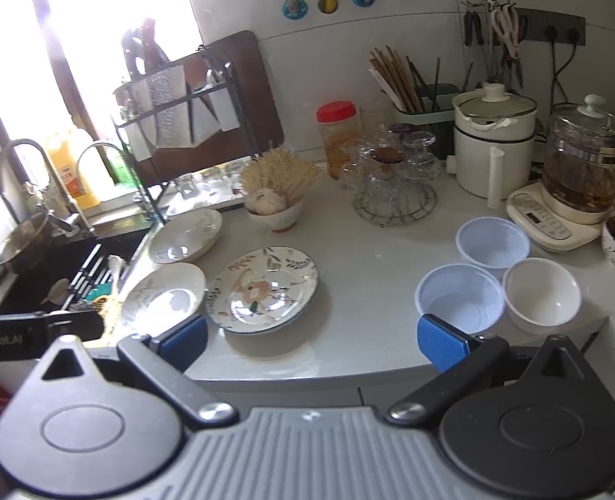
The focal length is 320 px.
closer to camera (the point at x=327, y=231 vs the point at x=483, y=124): the point at x=483, y=124
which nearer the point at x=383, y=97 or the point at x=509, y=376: the point at x=509, y=376
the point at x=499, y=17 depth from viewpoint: 449 millimeters
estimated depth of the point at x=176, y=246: 699 millimeters
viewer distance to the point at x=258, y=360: 434 millimeters
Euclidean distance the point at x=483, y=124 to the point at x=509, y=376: 543 millimeters
